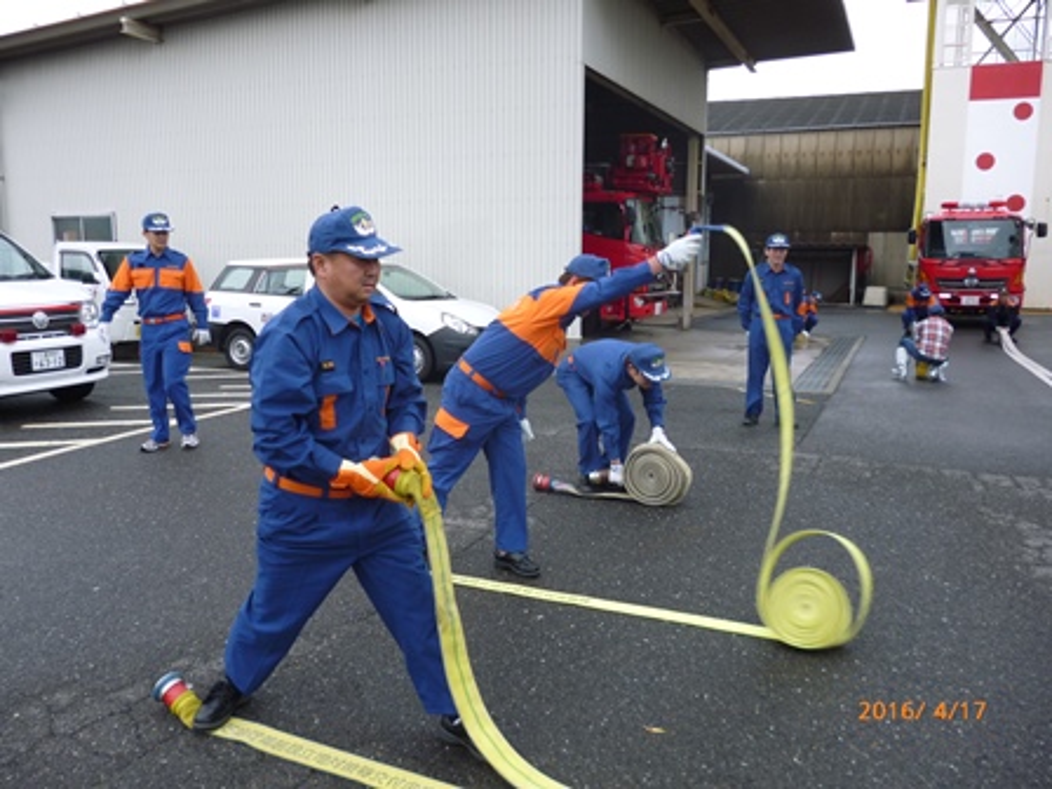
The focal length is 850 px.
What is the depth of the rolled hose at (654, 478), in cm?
519.0
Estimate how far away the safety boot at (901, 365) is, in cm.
1087.0
